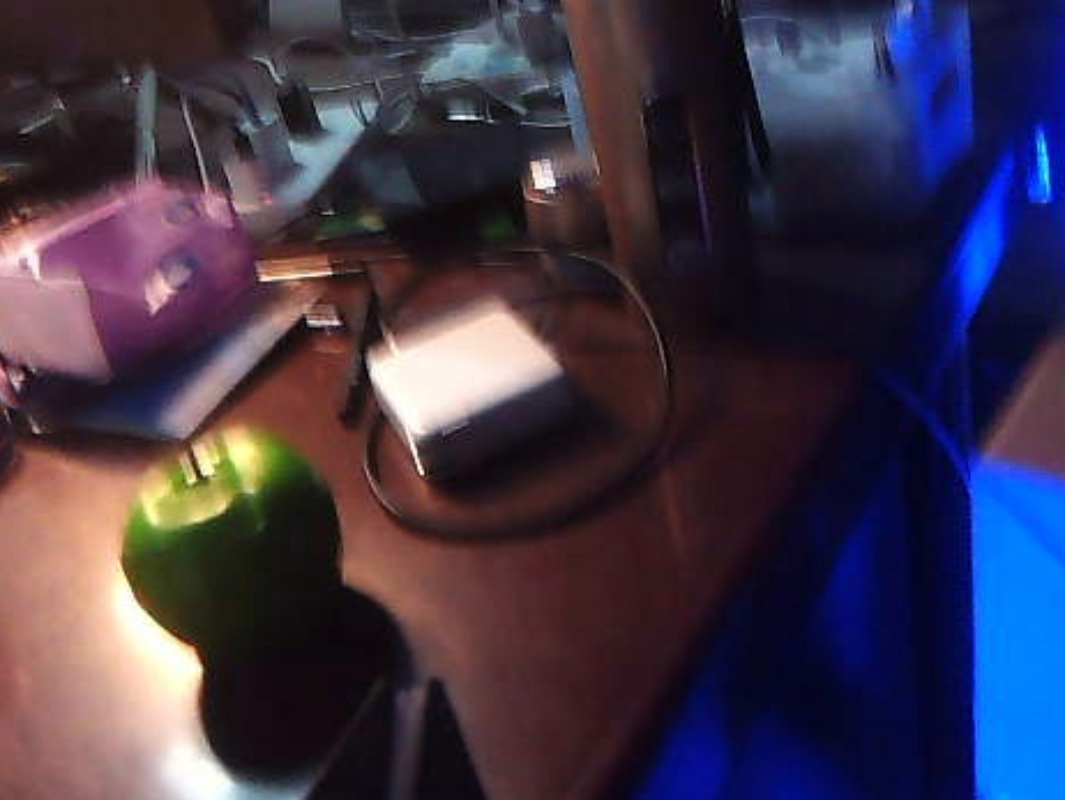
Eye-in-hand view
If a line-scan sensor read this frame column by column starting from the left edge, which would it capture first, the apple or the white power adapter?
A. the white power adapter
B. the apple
B.

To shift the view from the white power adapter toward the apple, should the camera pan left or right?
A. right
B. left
B.

